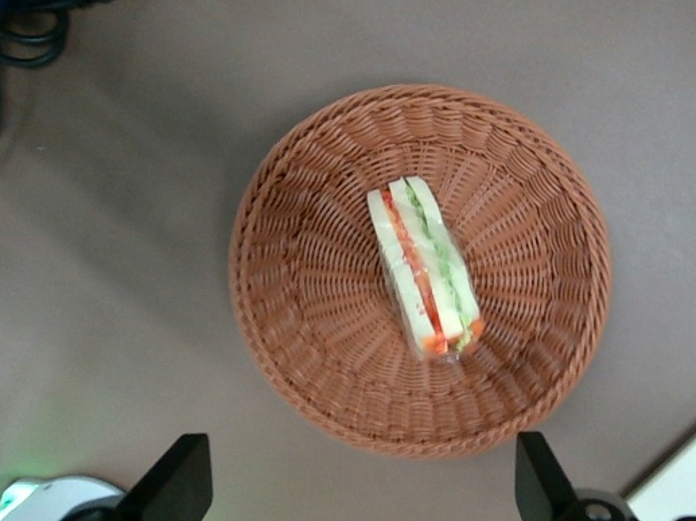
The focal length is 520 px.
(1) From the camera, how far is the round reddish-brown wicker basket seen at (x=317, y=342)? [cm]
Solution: 45.9
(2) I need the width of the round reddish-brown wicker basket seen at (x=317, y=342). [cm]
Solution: 28.9
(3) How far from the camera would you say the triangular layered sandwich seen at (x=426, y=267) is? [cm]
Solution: 34.9
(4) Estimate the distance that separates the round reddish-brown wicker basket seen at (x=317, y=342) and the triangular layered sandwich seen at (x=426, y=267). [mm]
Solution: 160
